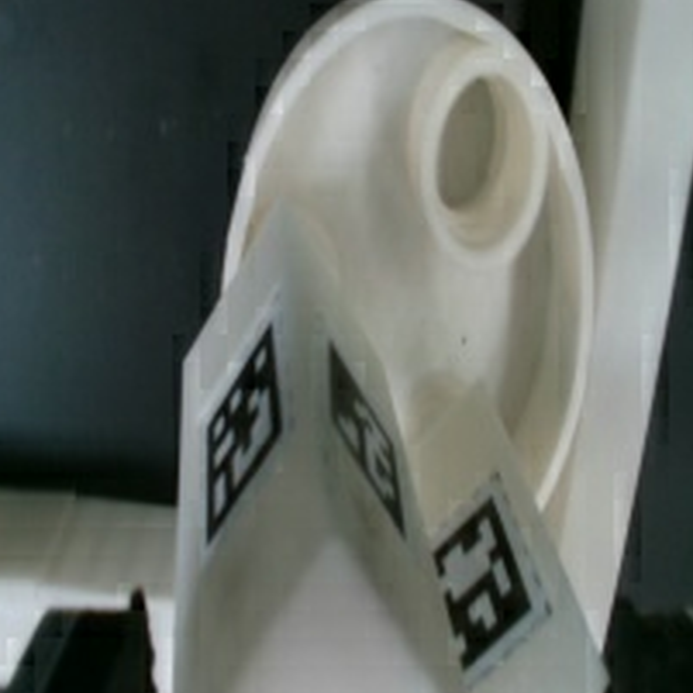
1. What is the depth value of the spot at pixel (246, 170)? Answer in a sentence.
The distance between the lens and the spot at pixel (246, 170) is 13.5 cm.
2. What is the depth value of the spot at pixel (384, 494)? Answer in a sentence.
The distance between the lens and the spot at pixel (384, 494) is 9.7 cm.
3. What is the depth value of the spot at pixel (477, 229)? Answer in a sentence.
The distance between the lens and the spot at pixel (477, 229) is 15.4 cm.
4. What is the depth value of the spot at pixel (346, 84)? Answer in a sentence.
The distance between the lens and the spot at pixel (346, 84) is 15.2 cm.
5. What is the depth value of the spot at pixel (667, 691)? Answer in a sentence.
The distance between the lens and the spot at pixel (667, 691) is 6.9 cm.
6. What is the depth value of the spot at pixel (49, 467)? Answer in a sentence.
The distance between the lens and the spot at pixel (49, 467) is 18.1 cm.
